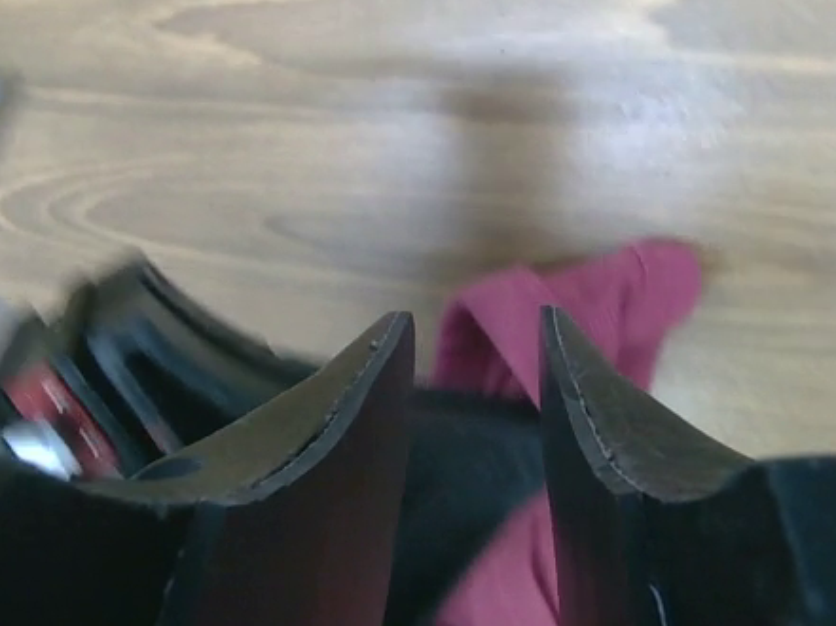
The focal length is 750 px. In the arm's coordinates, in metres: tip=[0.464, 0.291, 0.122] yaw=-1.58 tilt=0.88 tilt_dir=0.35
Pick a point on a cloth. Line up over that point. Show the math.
Cloth: pixel (630, 294)
Where the gripper would land: (583, 278)
Error right in the picture ≈ 0.013 m
Error up in the picture ≈ -0.004 m
Picture right, in the arm's axes = (cos(yaw), sin(yaw)) = (cos(-1.58), sin(-1.58)) = (-0.009, -1.000)
Picture up, in the arm's axes = (-sin(yaw), cos(yaw)) = (1.000, -0.009)
Move = error right × picture right + error up × picture up = 0.013 × (-0.009, -1.000) + (-0.004) × (1.000, -0.009) = (-0.004, -0.013) m
Target = tip + move = (0.464, 0.291) + (-0.004, -0.013) = (0.460, 0.278) m
Length of the move = √((-0.004)² + (-0.013)²) = 0.014 m
Already lined up (within 0.02 m)? 0.014 < 0.02, so yes
